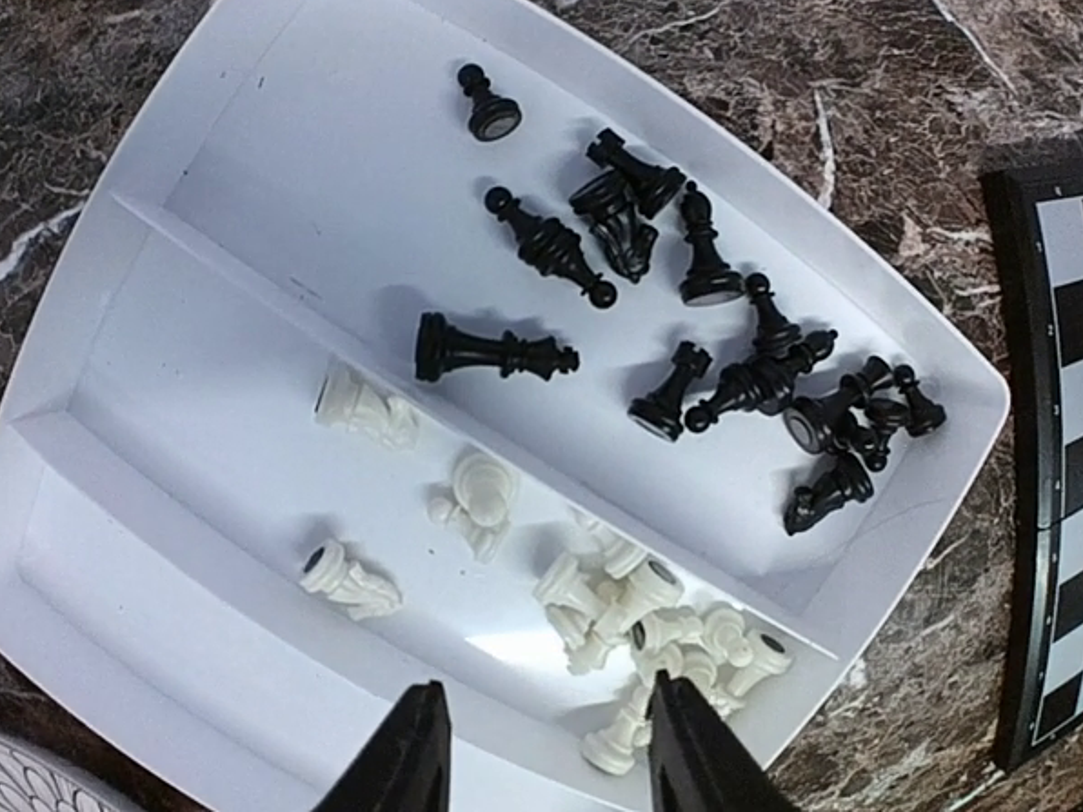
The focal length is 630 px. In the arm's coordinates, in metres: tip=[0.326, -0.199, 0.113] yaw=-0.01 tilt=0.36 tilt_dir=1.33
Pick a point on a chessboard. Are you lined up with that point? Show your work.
Chessboard: pixel (1062, 220)
Spot straight below the gripper: (519, 534)
Error right in the image ≈ 0.211 m
Error up in the image ≈ 0.106 m
Image right, in the arm's axes = (cos(yaw), sin(yaw)) = (cos(-0.01), sin(-0.01)) = (1.000, -0.010)
Image up, in the arm's axes = (-sin(yaw), cos(yaw)) = (0.010, 1.000)
Move = error right * image right + error up * image up = 0.211 * (1.000, -0.010) + 0.106 * (0.010, 1.000) = (0.212, 0.104) m
Goal = tip + move = (0.326, -0.199) + (0.212, 0.104) = (0.538, -0.095) m
Length of the move = sqrt(0.212^2 + 0.104^2) = 0.236 m
Lined up (within 0.02 m)? 0.236 >= 0.02, so no
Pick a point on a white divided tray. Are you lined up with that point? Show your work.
White divided tray: pixel (286, 207)
Spot straight below the gripper: (519, 534)
Error right in the image ≈ -0.069 m
Error up in the image ≈ 0.102 m
Image right, in the arm's axes = (cos(yaw), sin(yaw)) = (cos(-0.01), sin(-0.01)) = (1.000, -0.010)
Image up, in the arm's axes = (-sin(yaw), cos(yaw)) = (0.010, 1.000)
Move = error right * image right + error up * image up = -0.069 * (1.000, -0.010) + 0.102 * (0.010, 1.000) = (-0.068, 0.103) m
Goal = tip + move = (0.326, -0.199) + (-0.068, 0.103) = (0.258, -0.096) m
Length of the move = sqrt((-0.068)^2 + 0.103^2) = 0.123 m
Lined up (within 0.02 m)? 0.123 >= 0.02, so no
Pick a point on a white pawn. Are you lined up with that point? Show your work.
White pawn: pixel (335, 576)
Spot straight below the gripper: (519, 534)
Error right in the image ≈ -0.056 m
Error up in the image ≈ -0.010 m
Image right, in the arm's axes = (cos(yaw), sin(yaw)) = (cos(-0.01), sin(-0.01)) = (1.000, -0.010)
Image up, in the arm's axes = (-sin(yaw), cos(yaw)) = (0.010, 1.000)
Move = error right * image right + error up * image up = -0.056 * (1.000, -0.010) + (-0.010) * (0.010, 1.000) = (-0.056, -0.009) m
Goal = tip + move = (0.326, -0.199) + (-0.056, -0.009) = (0.270, -0.208) m
Length of the move = sqrt((-0.056)^2 + (-0.009)^2) = 0.057 m
Lined up (within 0.02 m)? 0.057 >= 0.02, so no
